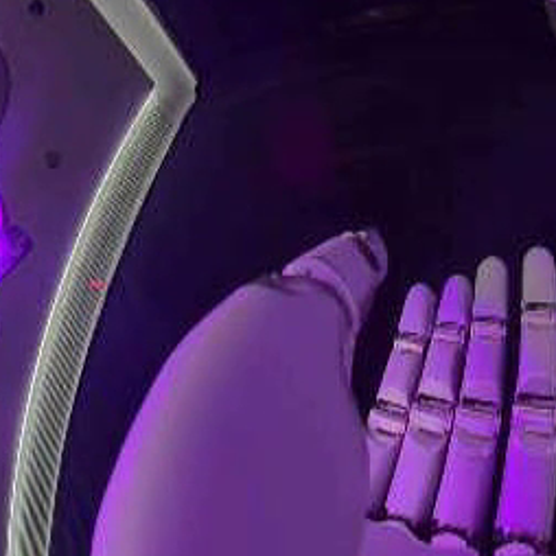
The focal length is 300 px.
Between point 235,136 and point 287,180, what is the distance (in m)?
0.44

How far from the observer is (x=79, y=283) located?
51.81 inches

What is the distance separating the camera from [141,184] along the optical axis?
154.9cm

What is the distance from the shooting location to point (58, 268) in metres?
1.27

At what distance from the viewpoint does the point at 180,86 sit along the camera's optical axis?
175.6 centimetres

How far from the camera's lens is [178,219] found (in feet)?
4.03

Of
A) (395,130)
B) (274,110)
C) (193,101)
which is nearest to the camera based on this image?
(395,130)

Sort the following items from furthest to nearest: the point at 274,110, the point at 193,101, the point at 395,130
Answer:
the point at 193,101 → the point at 274,110 → the point at 395,130

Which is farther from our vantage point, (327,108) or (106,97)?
(106,97)

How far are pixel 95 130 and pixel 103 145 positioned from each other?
0.292 feet

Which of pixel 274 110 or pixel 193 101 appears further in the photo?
pixel 193 101

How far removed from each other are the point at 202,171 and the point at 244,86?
17.81 inches

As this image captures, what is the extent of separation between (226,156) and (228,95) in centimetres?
44.7

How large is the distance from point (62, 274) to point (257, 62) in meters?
1.30

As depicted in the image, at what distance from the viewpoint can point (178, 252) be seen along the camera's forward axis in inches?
44.47

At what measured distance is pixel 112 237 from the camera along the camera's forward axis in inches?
56.33

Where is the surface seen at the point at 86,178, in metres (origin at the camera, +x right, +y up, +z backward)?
(-1.022, 0.454, -1.415)

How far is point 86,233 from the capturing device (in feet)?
4.51

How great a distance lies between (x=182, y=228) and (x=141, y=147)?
2.360 feet

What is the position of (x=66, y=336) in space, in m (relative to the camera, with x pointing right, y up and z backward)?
(-1.028, -0.178, -1.239)

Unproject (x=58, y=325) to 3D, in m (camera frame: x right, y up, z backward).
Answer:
(-1.071, -0.134, -1.229)

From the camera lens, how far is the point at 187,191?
50.69 inches
